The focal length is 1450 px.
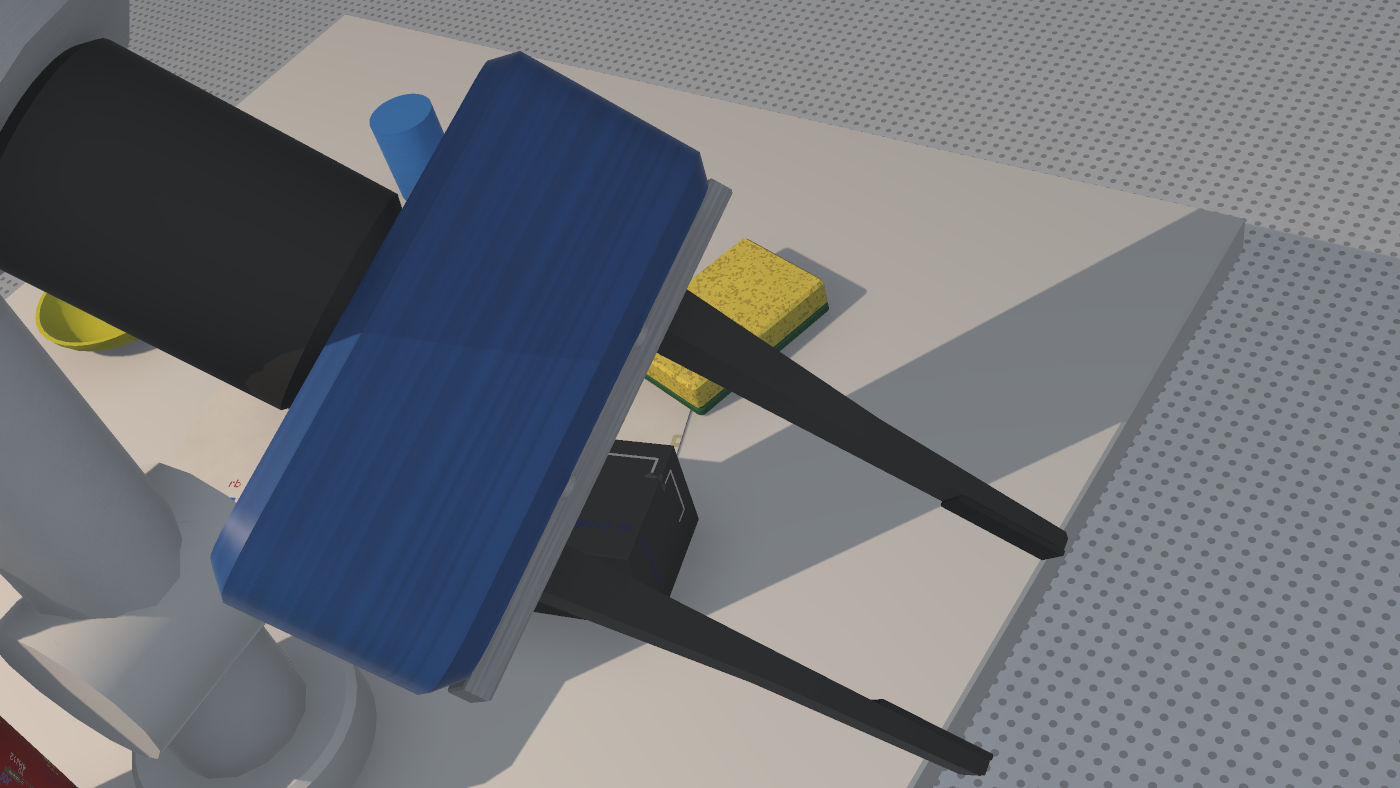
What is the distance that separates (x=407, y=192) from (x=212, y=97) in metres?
0.783

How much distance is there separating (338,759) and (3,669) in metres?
0.256

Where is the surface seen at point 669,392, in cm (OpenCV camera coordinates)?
(-1.8, -0.1, 86.3)

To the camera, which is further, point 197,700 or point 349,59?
point 349,59

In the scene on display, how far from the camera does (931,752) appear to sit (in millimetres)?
303

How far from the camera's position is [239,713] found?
0.682m

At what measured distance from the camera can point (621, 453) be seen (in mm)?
755

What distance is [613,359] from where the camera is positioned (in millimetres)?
282

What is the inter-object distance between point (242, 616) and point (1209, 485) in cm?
130.7

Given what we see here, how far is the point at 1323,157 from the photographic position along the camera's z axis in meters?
2.013

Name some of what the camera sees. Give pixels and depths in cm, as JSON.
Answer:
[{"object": "cylinder", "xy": [406, 137], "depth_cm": 101.0}]

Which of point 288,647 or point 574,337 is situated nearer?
point 574,337

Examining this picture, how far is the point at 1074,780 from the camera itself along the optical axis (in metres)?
1.476

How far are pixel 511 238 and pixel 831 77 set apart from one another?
2178mm

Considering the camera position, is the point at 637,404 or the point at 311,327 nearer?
the point at 311,327

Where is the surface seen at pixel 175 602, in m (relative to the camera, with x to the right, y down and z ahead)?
(-0.227, 0.090, 0.626)

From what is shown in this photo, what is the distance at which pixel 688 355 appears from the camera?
12.22 inches

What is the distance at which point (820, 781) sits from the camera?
677 mm
